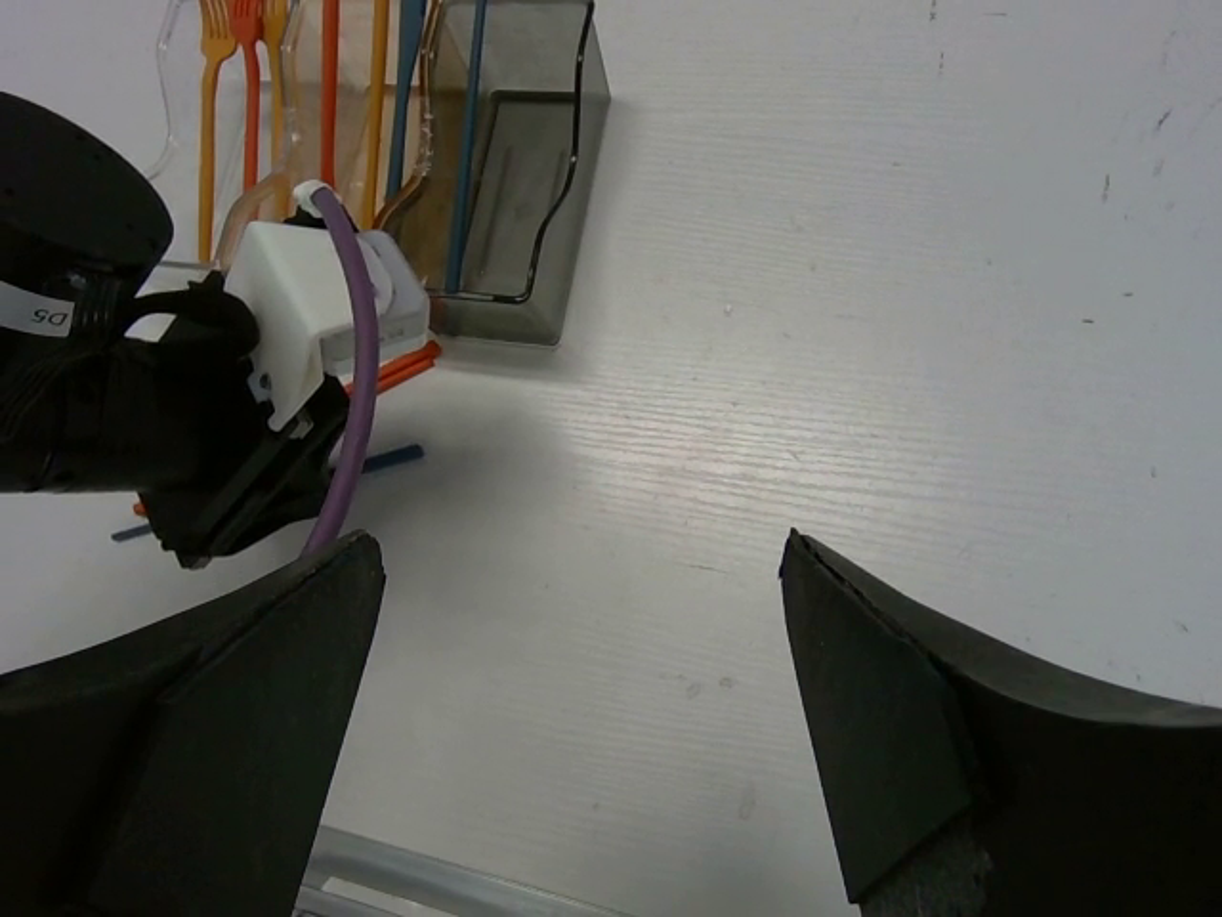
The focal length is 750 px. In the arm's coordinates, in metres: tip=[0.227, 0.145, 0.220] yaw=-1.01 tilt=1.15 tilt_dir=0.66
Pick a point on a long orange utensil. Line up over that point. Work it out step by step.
Long orange utensil: pixel (218, 42)
Spot straight below the gripper: (689, 616)
Offset right in the image ≈ -0.243 m
Offset up in the image ≈ 0.301 m
Image right, in the arm's axes = (cos(yaw), sin(yaw)) = (cos(-1.01), sin(-1.01)) = (0.532, -0.847)
Image up, in the arm's axes = (-sin(yaw), cos(yaw)) = (0.847, 0.532)
Move = offset right × image right + offset up × image up = -0.243 × (0.532, -0.847) + 0.301 × (0.847, 0.532) = (0.126, 0.366) m
New position = tip + move = (0.227, 0.145) + (0.126, 0.366) = (0.353, 0.511) m
Length of the move = √(0.126² + 0.366²) = 0.387 m
Already lined up (within 0.02 m)? 0.387 ≥ 0.02, so no
